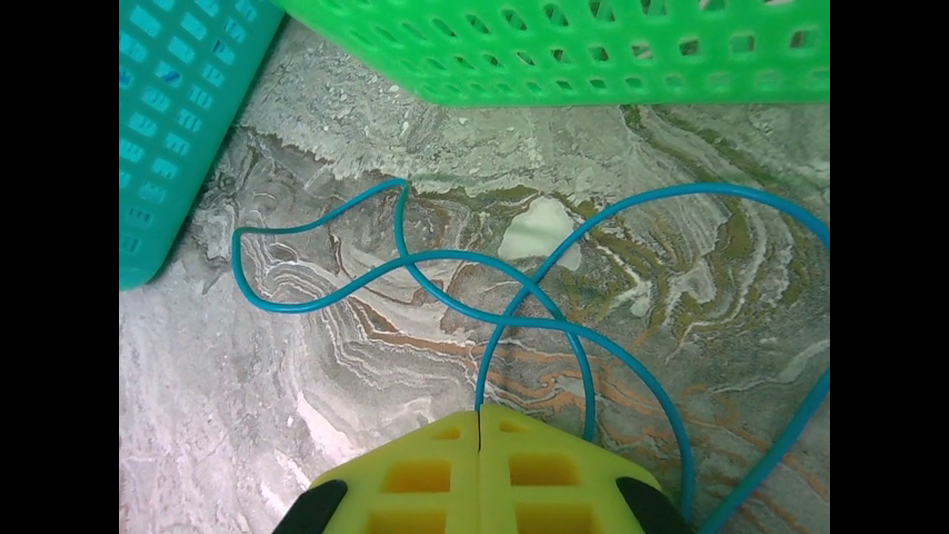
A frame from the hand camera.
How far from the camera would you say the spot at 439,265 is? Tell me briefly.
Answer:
Looks like 11.0 cm.
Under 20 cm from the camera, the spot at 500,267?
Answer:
yes
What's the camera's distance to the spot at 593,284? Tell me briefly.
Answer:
Its depth is about 9.2 cm.
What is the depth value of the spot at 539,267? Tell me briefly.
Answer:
It's 9.7 cm away.
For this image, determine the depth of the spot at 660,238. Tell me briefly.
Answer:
It's roughly 8.9 cm from the lens.
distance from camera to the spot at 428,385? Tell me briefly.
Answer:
It's roughly 10.4 cm from the lens.
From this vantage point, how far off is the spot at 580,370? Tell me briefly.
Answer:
It's roughly 9.0 cm from the lens.
